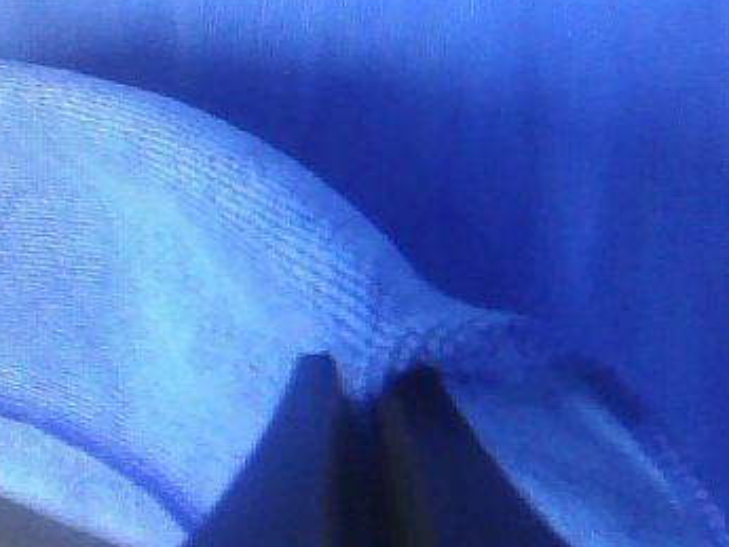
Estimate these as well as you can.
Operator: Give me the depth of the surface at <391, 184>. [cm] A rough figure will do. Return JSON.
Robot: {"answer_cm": 22}
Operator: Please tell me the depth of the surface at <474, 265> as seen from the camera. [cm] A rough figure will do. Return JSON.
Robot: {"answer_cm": 21}
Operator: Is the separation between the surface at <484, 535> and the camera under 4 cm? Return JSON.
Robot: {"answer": false}
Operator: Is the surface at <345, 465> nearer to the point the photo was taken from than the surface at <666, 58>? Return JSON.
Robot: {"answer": true}
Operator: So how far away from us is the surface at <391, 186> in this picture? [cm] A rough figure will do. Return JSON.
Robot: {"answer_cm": 22}
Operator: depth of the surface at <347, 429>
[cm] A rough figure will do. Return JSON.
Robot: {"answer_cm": 10}
